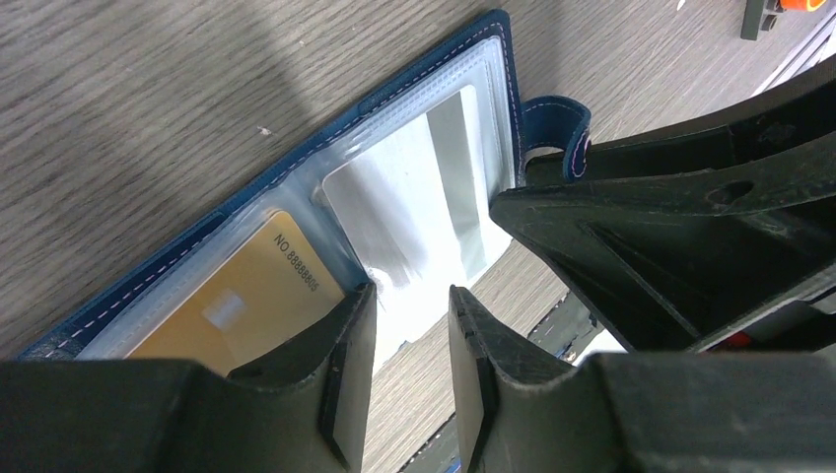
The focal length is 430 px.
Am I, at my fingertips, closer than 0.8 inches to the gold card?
nope
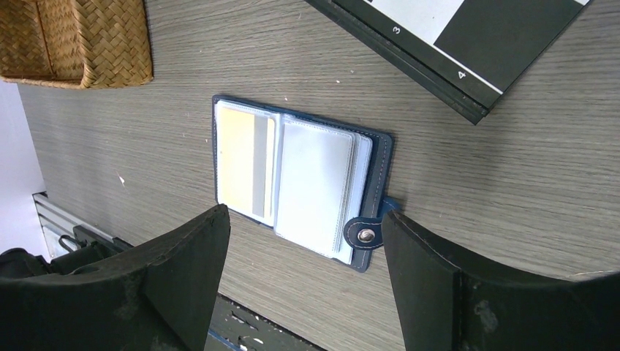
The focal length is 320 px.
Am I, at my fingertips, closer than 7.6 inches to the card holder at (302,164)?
yep
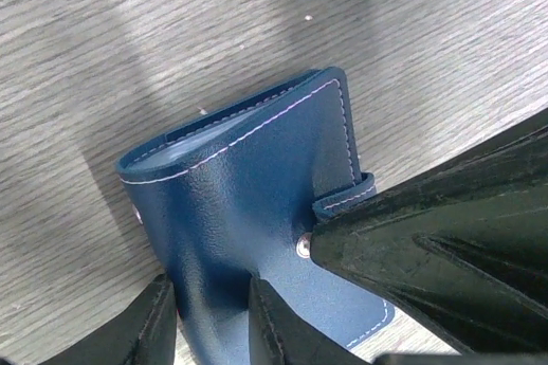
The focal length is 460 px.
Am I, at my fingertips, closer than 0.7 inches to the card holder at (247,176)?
nope
